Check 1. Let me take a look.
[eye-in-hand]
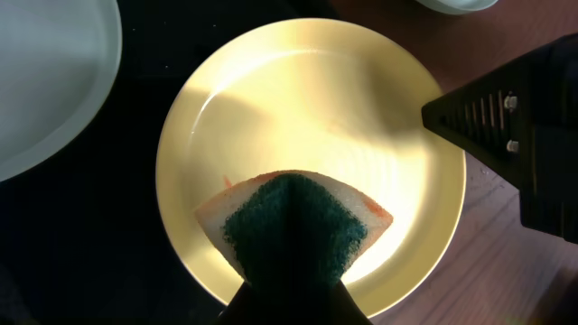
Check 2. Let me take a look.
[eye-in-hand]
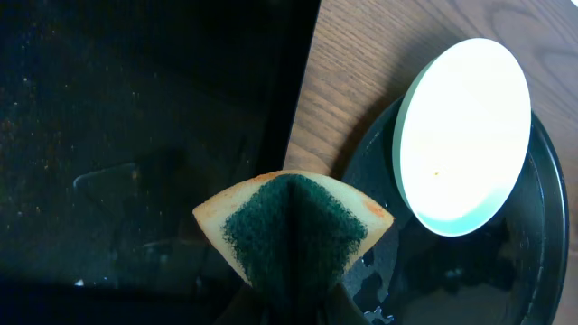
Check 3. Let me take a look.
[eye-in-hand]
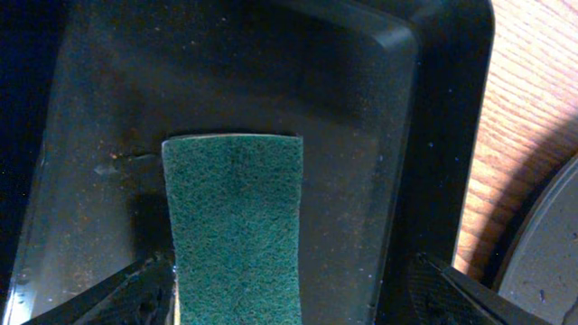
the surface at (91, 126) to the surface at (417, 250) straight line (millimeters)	166
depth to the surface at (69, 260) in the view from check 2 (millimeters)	180
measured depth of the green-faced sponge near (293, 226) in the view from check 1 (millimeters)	71
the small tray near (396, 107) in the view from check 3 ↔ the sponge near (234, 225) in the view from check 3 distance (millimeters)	111
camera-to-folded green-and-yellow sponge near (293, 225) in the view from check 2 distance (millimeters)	73
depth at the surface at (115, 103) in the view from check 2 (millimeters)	190
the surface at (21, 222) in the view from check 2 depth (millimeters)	171
